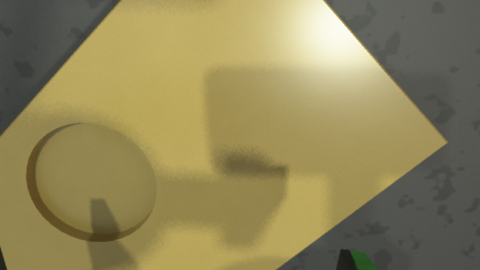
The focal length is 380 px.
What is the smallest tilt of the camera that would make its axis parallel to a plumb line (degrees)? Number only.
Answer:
20
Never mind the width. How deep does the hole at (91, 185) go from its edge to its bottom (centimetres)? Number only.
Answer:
0.5
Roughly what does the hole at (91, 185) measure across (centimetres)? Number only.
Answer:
4.4
